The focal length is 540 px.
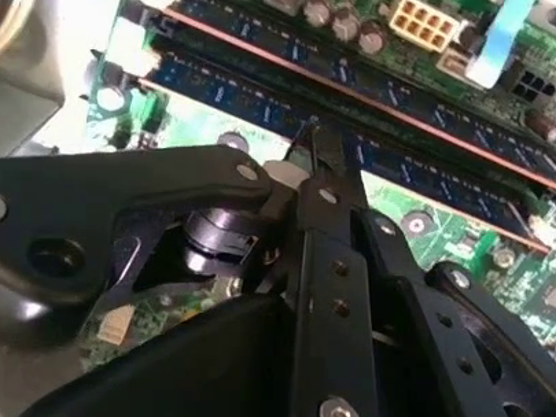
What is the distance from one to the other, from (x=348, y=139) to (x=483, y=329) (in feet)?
0.253

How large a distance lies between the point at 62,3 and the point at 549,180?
0.163 m

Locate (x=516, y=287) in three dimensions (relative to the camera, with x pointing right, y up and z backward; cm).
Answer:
(9.7, -3.2, -21.8)

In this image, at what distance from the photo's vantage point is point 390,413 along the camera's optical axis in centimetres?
7.7

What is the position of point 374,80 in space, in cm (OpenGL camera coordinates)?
(2.8, 3.8, -15.8)

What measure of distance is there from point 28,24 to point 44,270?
0.139m

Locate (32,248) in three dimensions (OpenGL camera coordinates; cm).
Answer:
(-3.1, -0.5, -7.0)

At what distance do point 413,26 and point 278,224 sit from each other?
8.3 cm

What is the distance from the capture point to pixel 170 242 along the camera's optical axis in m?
0.107

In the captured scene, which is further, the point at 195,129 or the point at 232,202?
the point at 195,129

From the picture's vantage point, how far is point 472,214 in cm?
16.8

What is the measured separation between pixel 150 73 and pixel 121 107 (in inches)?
1.38

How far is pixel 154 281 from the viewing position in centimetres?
10.1

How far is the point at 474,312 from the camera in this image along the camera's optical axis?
0.107 meters

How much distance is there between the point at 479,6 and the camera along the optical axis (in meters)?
0.161

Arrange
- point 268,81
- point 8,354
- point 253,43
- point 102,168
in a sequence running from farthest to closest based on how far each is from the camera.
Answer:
point 268,81 → point 253,43 → point 102,168 → point 8,354

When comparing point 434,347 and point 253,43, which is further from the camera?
point 253,43

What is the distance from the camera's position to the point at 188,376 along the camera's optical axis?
6.9 cm

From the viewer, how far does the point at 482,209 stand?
0.567 ft

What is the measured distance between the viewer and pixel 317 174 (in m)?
0.129

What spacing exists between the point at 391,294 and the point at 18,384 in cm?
6.2

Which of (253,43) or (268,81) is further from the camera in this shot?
(268,81)

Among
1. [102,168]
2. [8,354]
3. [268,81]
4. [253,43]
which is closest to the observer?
[8,354]
